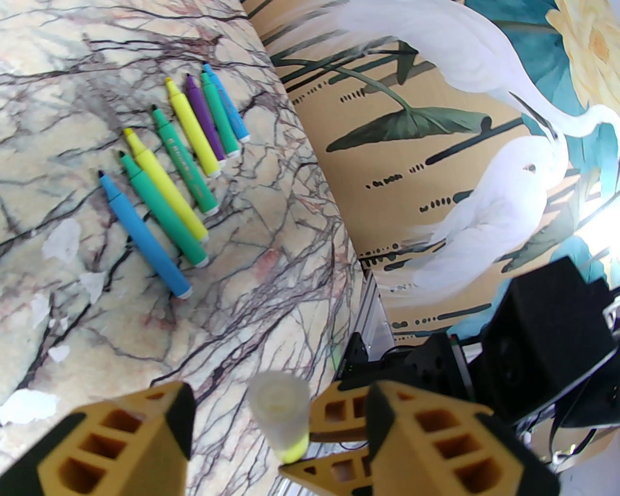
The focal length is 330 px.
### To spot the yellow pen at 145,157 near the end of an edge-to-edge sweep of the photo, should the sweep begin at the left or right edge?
Right.

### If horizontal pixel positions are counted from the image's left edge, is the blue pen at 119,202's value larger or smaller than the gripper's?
Smaller.

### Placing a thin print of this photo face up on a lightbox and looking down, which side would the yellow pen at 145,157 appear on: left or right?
Left.

